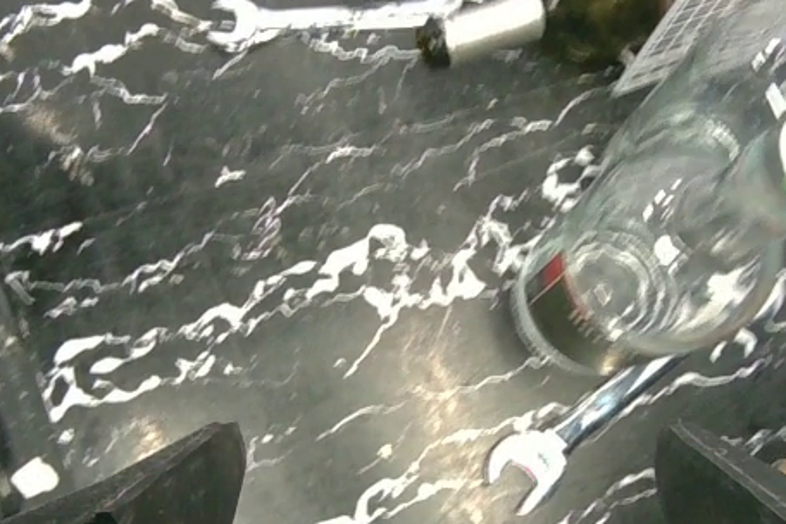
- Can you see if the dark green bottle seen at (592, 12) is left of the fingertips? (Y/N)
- N.
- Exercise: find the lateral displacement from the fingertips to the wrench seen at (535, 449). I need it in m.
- 0.049 m right.
